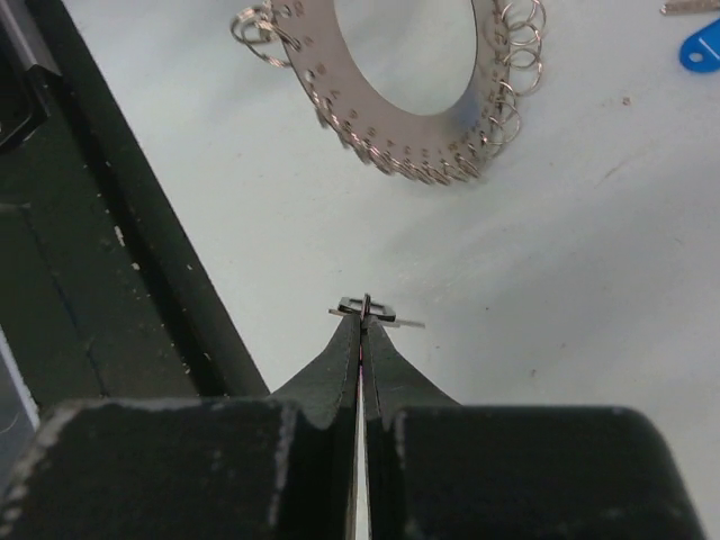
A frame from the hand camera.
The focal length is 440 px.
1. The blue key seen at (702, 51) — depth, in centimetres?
20.7 cm
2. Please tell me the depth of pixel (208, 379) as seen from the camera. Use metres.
0.276 m
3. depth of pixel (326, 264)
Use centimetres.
25.5 cm
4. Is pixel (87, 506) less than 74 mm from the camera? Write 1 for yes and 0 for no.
1
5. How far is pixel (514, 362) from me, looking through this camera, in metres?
0.227 m
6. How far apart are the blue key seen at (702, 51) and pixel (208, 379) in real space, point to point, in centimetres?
31.9 cm
